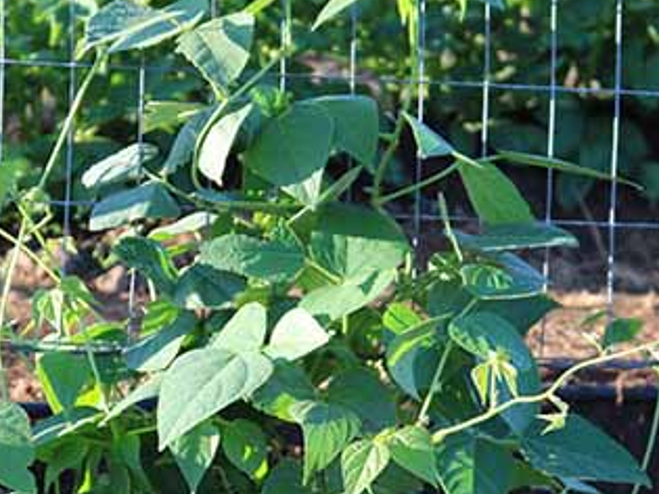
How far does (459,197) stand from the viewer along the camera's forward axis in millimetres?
4383

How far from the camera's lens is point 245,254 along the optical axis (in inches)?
83.7

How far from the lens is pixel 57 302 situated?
2199 mm

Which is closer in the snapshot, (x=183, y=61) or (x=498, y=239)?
(x=498, y=239)

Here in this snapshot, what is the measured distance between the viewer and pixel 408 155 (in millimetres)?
4469

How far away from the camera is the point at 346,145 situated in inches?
84.5

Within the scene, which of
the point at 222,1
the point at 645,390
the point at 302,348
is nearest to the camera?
the point at 302,348

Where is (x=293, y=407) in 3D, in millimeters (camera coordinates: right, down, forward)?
(-40, 180, 2049)

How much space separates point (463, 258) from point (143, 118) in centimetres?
51

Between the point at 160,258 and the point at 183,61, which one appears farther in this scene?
the point at 183,61

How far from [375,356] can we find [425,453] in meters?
0.34

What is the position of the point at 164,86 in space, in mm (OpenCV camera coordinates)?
(-342, -330, 3784)

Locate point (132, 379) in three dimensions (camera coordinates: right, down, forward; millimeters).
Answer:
(-253, 171, 2343)

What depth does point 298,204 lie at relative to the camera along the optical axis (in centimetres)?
222

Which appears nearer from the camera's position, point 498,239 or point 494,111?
point 498,239

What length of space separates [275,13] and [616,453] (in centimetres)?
219

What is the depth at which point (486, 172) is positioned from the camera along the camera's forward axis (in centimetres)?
219

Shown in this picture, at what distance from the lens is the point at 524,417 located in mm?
2119

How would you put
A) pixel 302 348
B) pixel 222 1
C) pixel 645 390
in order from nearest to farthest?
pixel 302 348
pixel 645 390
pixel 222 1

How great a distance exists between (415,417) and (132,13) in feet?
1.97

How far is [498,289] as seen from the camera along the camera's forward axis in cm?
208

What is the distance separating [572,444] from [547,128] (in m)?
2.35

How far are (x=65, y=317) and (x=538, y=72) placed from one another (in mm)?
2453
